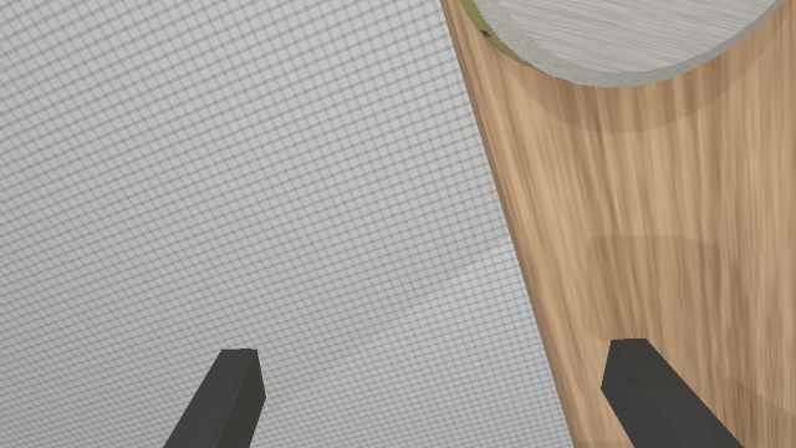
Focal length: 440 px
Check whether point (605,183) lies right of the TCP. Format: JSON
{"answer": true}

What planar move lines the claw up with point (753,259), no forward motion? (in cm) Round it. Format: JSON Use signs: + is right and up.
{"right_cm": 12, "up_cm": 1}

What is the two-direction offset between the gripper axis and point (657,264)? (in cm) Round it. Format: JSON Use signs: + is right and up.
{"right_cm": 9, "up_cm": 1}

Estimate the distance between the camera and point (753,259). (in cm) Round it. Format: JSON
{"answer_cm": 16}

Point (605,183) — how far ahead of the fingertips along the approach axis? (in cm) Round it. Format: JSON
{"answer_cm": 5}

